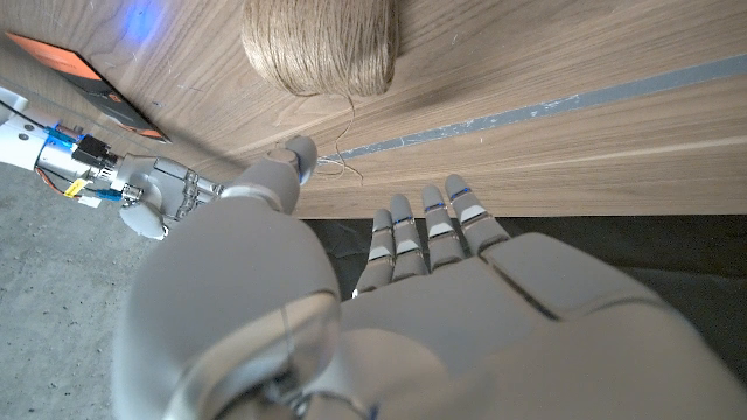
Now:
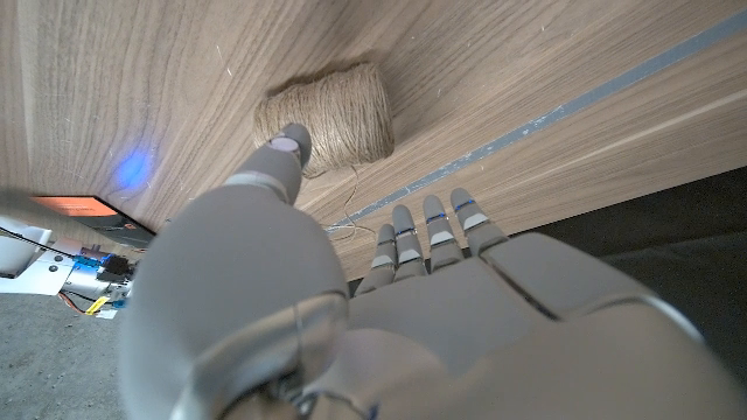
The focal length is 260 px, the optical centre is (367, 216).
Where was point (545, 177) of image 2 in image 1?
[541, 169]
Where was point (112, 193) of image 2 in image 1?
[95, 54]
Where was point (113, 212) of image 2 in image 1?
[96, 77]
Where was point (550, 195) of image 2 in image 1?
[541, 189]
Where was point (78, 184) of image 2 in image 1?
[58, 33]
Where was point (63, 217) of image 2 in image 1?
[43, 67]
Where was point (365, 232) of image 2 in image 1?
[354, 174]
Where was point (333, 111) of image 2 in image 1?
[329, 22]
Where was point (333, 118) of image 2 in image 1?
[327, 31]
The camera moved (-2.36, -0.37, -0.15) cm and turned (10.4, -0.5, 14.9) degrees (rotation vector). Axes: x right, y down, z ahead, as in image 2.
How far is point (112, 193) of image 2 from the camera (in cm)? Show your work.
Match in image 1: (95, 54)
Lens distortion: small, but non-square pixels can throw off triangulation
Estimated depth ≈ 36.7 cm
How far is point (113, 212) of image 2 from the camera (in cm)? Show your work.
Match in image 1: (96, 77)
Lens distortion: small, but non-square pixels can throw off triangulation
Estimated depth ≈ 40.1 cm
